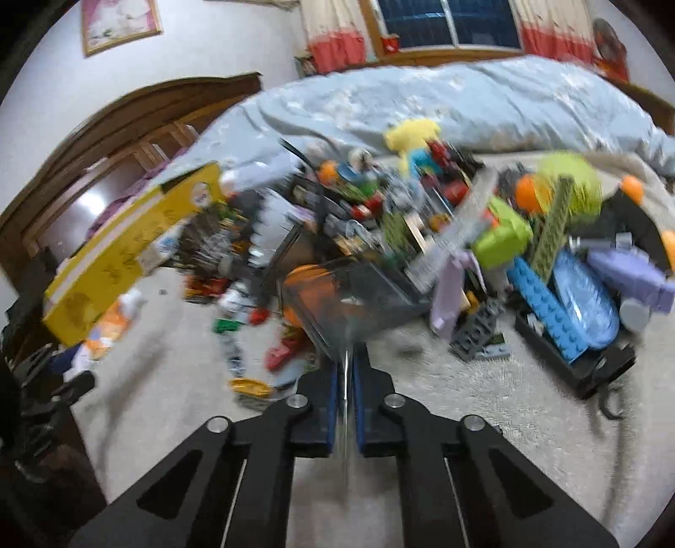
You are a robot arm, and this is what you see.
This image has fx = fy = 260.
Question: Is pixel (405, 249) in front of pixel (130, 260), as seen from the camera?
Answer: yes

Question: camera to pixel (360, 111) distance pls
Give it in centimeters.
Answer: 47.0 cm

Question: Where along the depth axis is pixel (438, 316), counting from the camera in centimeters?
Answer: 13.6 cm

Question: So how far is pixel (187, 269) from pixel (438, 316) in centimeters?
Answer: 31.8 cm

Question: Find the real distance, not the image one, between pixel (130, 260) and pixel (405, 249). Give it in centimeters.
Answer: 45.9 cm

Question: Say the depth of pixel (335, 292). Give it in centimeters.
Answer: 13.5 cm

